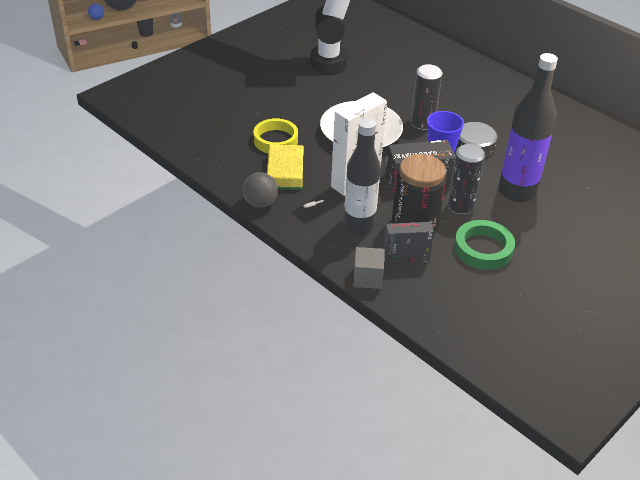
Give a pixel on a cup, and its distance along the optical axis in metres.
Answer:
(445,127), 1.812 metres

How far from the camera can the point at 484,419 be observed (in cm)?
214.3

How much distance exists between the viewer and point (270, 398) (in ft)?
7.12

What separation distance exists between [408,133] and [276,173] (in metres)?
0.33

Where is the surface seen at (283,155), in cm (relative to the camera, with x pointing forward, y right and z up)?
(175.5, -7.3, 16.9)

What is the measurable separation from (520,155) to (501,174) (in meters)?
0.08

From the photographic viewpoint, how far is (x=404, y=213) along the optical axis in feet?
5.24

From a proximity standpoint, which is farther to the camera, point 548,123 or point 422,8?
point 422,8

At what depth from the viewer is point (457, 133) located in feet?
5.75

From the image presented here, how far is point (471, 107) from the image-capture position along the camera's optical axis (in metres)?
1.95

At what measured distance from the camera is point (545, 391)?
138.4 centimetres

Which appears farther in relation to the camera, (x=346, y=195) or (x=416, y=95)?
(x=416, y=95)

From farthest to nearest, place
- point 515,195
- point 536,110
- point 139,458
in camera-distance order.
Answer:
point 139,458, point 515,195, point 536,110

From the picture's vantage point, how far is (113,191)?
2727 mm

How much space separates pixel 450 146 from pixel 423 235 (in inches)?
10.33

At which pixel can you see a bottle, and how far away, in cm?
(362,181), 155.3 cm

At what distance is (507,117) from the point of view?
1.93 metres

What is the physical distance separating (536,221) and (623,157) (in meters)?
0.30

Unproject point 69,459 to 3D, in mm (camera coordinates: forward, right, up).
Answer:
(2028, -578, -507)
